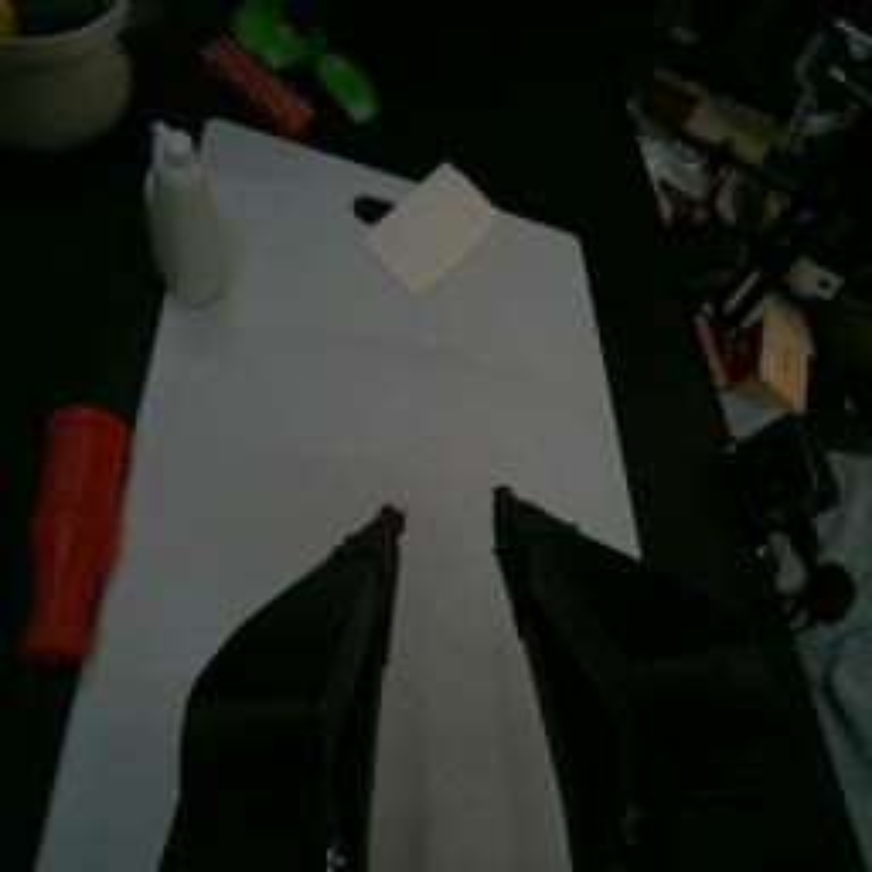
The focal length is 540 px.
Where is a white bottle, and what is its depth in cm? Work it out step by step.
Position in the image: (182, 223)
Endpoints: (149, 221), (212, 206)
Span in pixels = sqrt((212 - 149)^2 + (221 - 206)^2) = 65 px
Real span ≈ 2.8 cm
Distance = focal length * real span / span in pixels = 540 * 2.8 / 65 = 23.3 cm
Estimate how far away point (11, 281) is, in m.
0.241
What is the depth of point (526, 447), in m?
0.301
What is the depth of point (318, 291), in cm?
29.4
